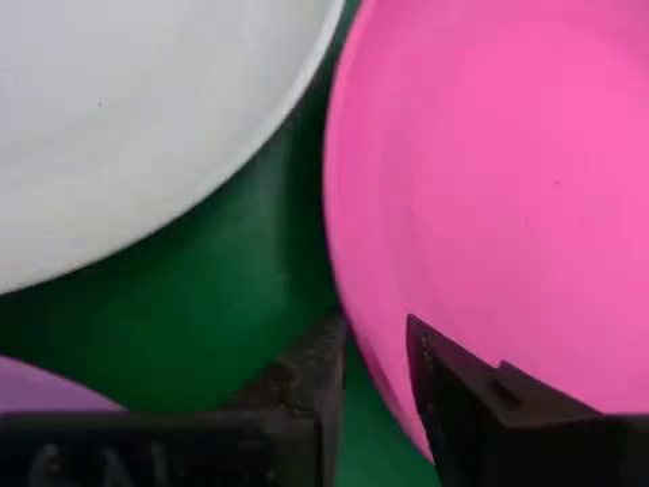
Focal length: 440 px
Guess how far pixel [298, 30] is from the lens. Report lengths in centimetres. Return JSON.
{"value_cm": 10.2}

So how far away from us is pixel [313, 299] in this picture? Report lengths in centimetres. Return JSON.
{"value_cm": 11.9}

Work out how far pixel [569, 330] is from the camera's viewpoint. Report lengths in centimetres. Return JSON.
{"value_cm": 13.2}

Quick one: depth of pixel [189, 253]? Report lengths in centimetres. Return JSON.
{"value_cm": 11.1}

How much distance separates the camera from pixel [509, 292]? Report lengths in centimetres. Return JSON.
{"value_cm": 12.8}

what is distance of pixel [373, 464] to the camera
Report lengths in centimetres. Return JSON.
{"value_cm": 12.1}

